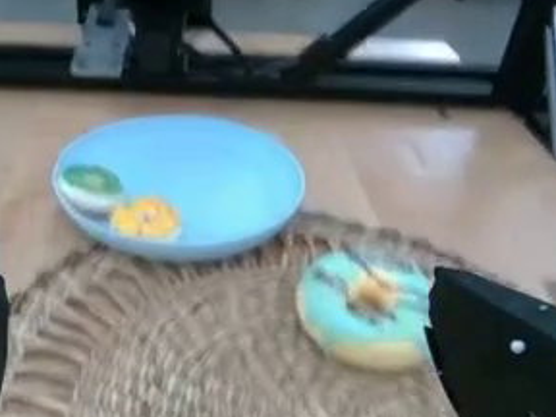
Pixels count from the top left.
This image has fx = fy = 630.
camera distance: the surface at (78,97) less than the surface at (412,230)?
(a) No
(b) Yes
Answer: (a)
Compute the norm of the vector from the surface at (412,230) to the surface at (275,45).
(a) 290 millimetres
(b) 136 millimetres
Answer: (a)
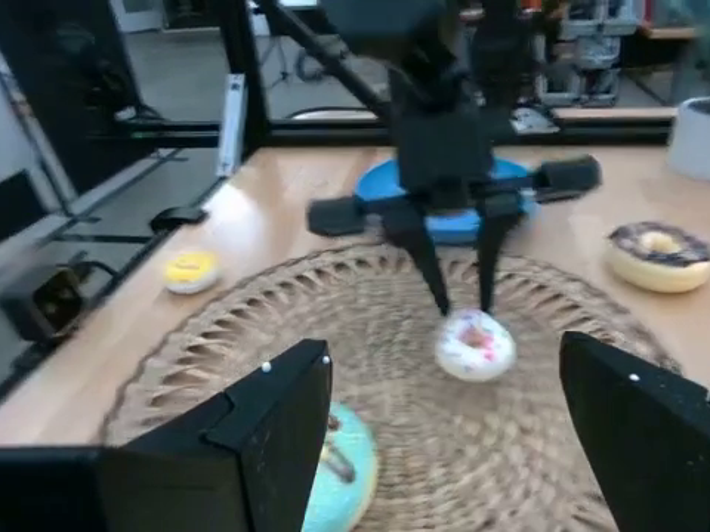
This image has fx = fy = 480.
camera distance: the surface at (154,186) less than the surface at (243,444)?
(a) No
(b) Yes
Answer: (a)
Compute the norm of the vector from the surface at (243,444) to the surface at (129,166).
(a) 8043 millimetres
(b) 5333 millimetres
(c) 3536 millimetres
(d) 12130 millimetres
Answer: (c)
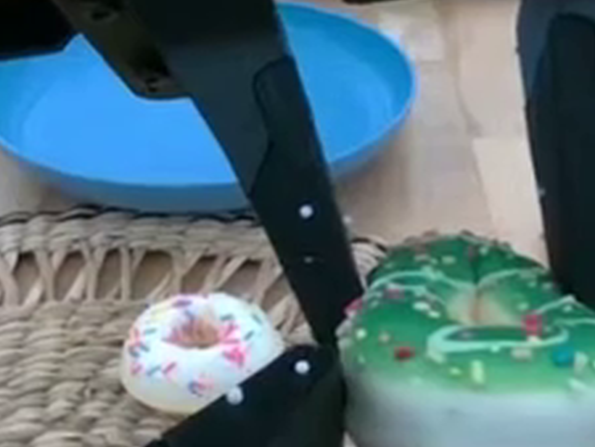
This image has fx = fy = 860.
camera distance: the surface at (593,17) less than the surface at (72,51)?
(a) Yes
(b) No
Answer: (a)
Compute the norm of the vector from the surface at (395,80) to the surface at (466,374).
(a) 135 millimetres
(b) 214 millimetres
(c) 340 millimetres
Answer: (c)
